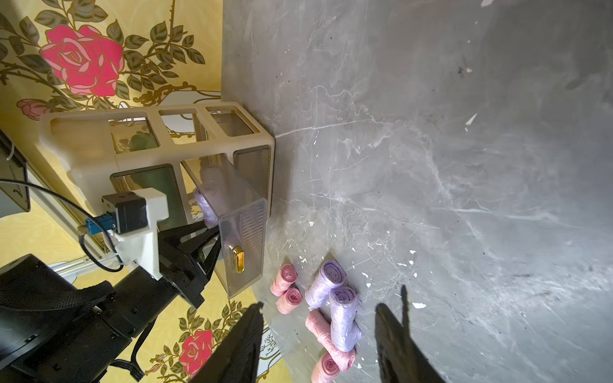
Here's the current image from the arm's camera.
### Tell me the distance from the viewpoint to the surface at (566,226).
Roughly 0.136 m

### i need the depth for the surface at (192,154)
Roughly 0.306 m

### What distance is there between the surface at (520,362) and the surface at (566,226)?
Roughly 0.118 m

